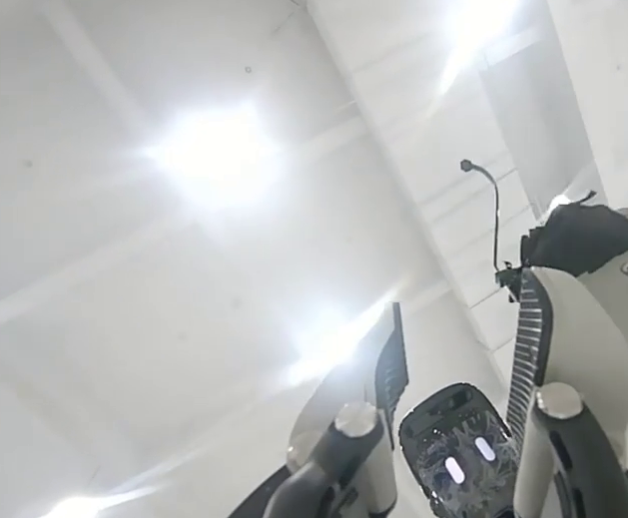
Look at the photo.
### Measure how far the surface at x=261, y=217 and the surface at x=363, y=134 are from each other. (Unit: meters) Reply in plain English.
The distance of the surface at x=261, y=217 from the surface at x=363, y=134 is about 0.65 m.

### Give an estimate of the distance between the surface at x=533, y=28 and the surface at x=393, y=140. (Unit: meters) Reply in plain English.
The actual distance between the surface at x=533, y=28 and the surface at x=393, y=140 is close to 0.98 m.

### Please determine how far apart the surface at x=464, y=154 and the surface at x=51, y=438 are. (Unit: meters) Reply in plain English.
A string stretched from the surface at x=464, y=154 to the surface at x=51, y=438 would measure 2.36 m.

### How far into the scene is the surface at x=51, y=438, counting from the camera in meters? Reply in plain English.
The camera's distance to the surface at x=51, y=438 comes out to 2.46 m.

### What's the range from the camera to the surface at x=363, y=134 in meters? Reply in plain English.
The photo places the surface at x=363, y=134 at a depth of 2.31 m.

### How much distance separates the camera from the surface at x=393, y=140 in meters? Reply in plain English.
From the viewpoint of this photo, the surface at x=393, y=140 is 2.17 m away.

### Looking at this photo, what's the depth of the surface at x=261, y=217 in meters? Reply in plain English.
From the viewpoint of this photo, the surface at x=261, y=217 is 2.35 m away.

